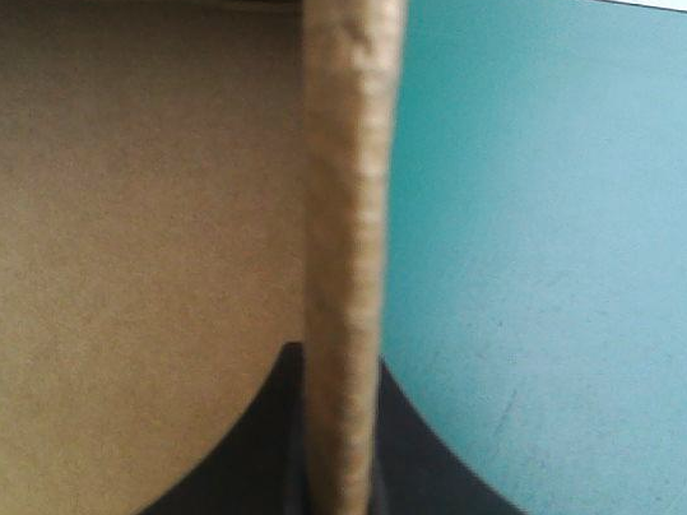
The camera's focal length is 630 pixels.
Let me know the depth of the spot at <422, 43>.
18.4 in
For this image, determine the depth of the spot at <629, 24>.
17.1 in
Distance of the spot at <464, 92> relative to the spot at <349, 507>?
15.9 in
Straight-line distance, the spot at <432, 422> to the spot at <474, 218>?
5.1 in
